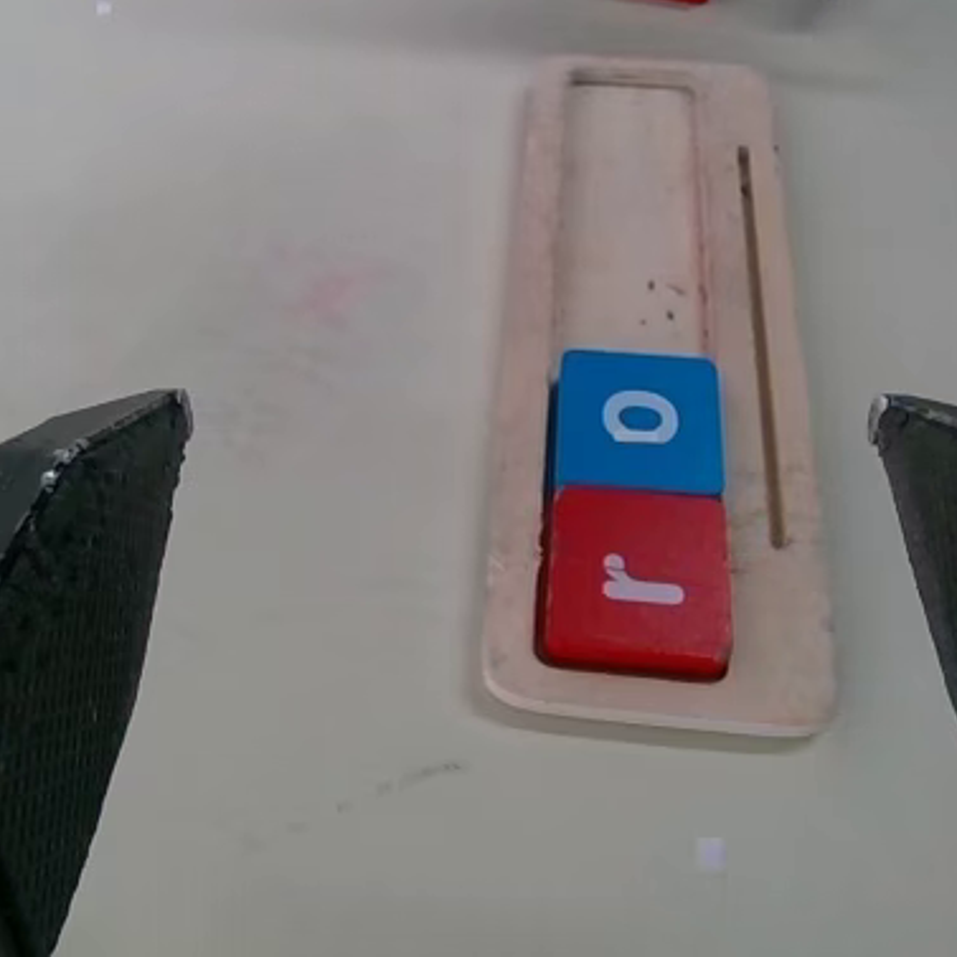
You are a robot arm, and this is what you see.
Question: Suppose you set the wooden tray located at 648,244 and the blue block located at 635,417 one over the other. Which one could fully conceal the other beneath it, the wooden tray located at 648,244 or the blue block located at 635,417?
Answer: The wooden tray

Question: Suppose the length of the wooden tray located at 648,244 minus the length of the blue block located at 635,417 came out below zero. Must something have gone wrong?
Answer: Yes

